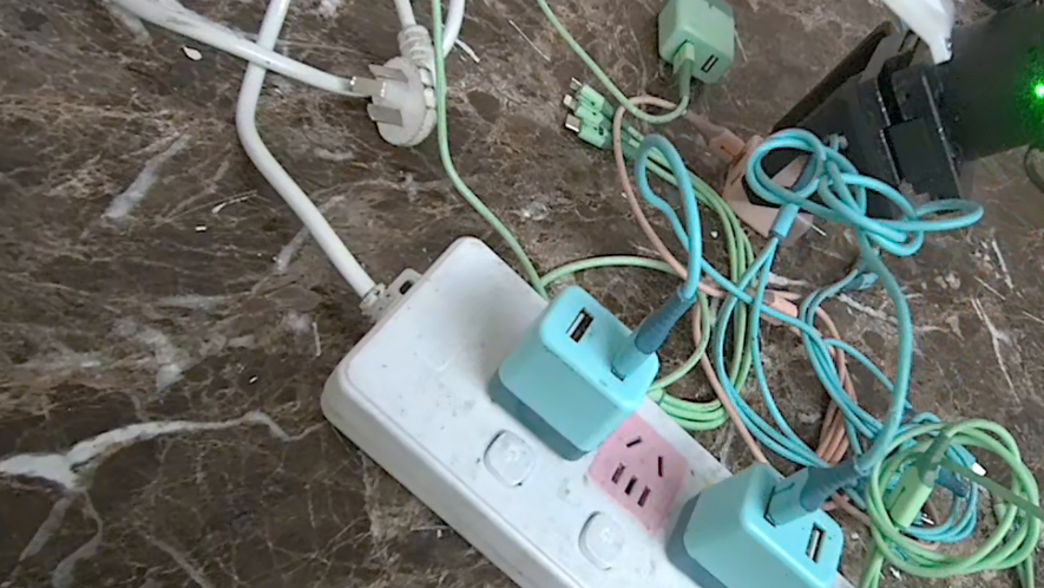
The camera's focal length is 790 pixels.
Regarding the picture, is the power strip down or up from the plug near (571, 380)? down
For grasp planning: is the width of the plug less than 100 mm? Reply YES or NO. YES
